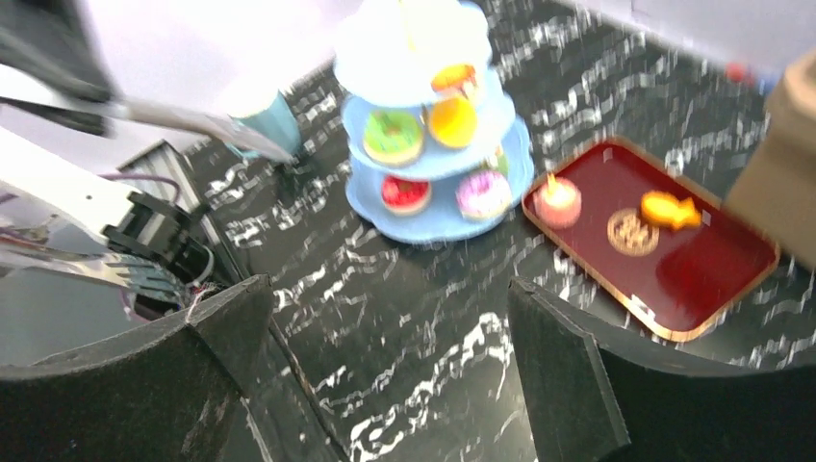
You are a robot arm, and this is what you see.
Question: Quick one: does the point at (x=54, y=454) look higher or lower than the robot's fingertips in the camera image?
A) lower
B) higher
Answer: A

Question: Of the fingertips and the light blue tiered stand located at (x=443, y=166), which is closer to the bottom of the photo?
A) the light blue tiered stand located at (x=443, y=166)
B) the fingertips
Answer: B

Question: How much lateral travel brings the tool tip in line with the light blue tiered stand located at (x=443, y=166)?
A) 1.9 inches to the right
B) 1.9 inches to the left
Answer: A

